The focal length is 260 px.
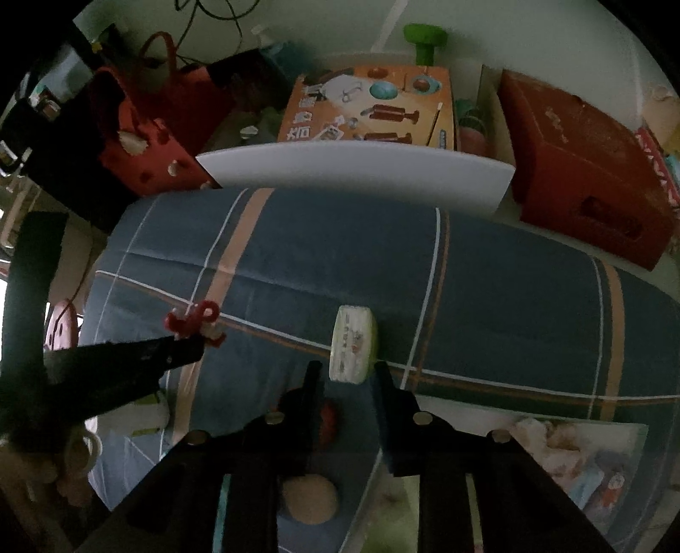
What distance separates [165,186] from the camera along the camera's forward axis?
1.246 ft

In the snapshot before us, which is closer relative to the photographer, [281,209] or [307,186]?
[281,209]

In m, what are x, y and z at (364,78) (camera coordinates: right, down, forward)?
(0.027, -0.312, 0.269)

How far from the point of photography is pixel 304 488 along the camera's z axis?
0.579 feet

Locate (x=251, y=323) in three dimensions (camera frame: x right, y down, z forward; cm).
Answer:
(-8.8, 2.3, 23.8)

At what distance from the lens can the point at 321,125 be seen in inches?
11.28

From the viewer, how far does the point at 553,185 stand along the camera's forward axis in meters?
0.22

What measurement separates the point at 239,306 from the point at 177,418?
15.0cm

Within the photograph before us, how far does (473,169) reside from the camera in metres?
0.22

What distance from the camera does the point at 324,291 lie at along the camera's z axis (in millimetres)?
234

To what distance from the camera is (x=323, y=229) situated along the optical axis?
0.836ft

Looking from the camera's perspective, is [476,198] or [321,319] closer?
[321,319]

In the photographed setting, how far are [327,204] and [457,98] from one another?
32.6 cm

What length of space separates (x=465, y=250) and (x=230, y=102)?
1.388ft

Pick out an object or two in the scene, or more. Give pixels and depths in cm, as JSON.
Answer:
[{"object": "green tissue pack", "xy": [353, 349], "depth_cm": 15.5}]

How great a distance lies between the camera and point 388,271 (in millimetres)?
229

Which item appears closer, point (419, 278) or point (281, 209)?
point (419, 278)

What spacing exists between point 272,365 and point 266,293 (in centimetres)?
6.9
